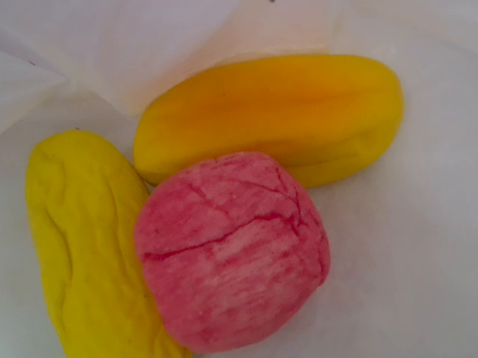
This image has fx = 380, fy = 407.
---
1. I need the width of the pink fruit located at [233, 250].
6.6 centimetres
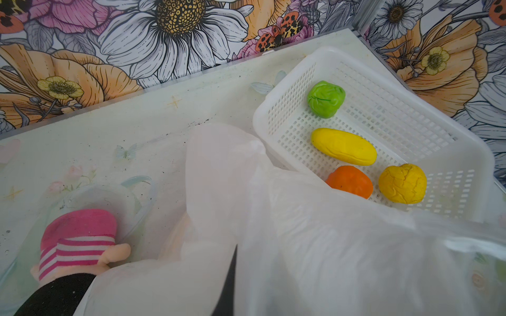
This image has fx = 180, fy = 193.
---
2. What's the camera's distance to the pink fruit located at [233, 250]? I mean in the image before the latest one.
12.8 centimetres
